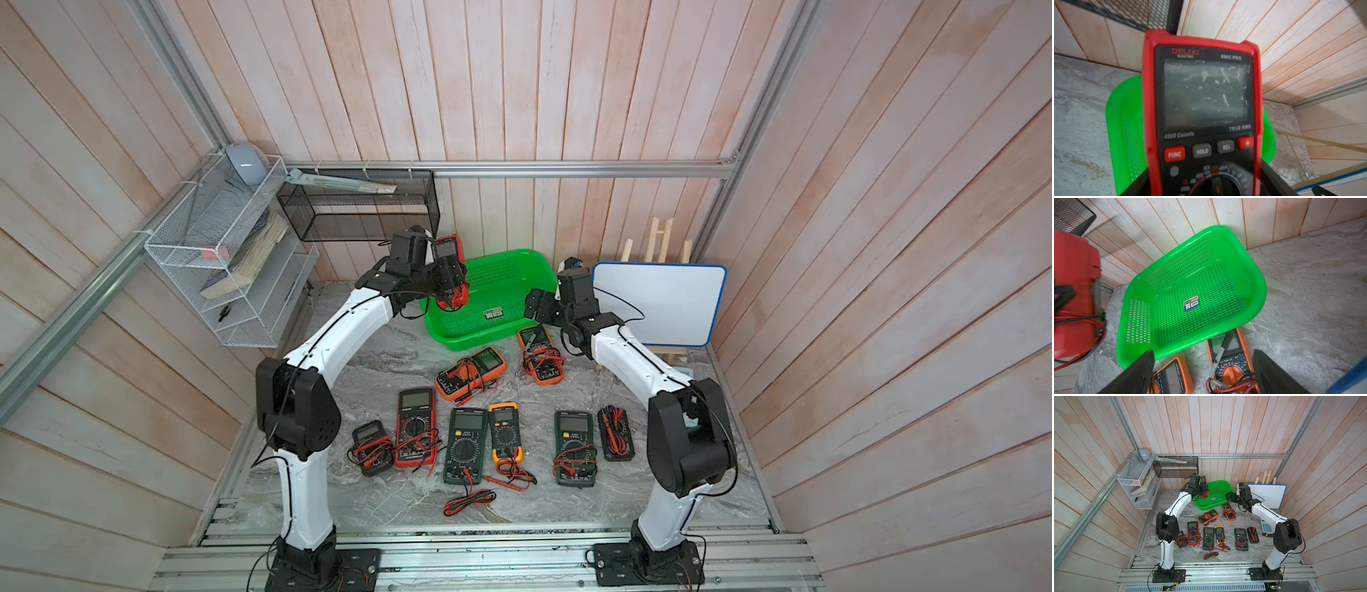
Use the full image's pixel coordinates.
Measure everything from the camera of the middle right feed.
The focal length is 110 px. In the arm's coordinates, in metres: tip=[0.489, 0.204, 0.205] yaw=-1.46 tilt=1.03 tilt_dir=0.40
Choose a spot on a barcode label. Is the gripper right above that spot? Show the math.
Barcode label: at (1191, 303)
Where the gripper would land: (1237, 358)
Error right in the image ≈ -0.129 m
Error up in the image ≈ 0.144 m
Image right, in the arm's axes = (cos(yaw), sin(yaw)) = (cos(-1.46), sin(-1.46)) = (0.111, -0.994)
Image up, in the arm's axes = (-sin(yaw), cos(yaw)) = (0.994, 0.111)
Move = error right × image right + error up × image up = -0.129 × (0.111, -0.994) + 0.144 × (0.994, 0.111) = (0.129, 0.144) m
New position = tip + move = (0.489, 0.204) + (0.129, 0.144) = (0.618, 0.348) m
Distance to move = √(0.129² + 0.144²) = 0.193 m
Lined up (within 0.02 m)? 0.193 ≥ 0.02, so no
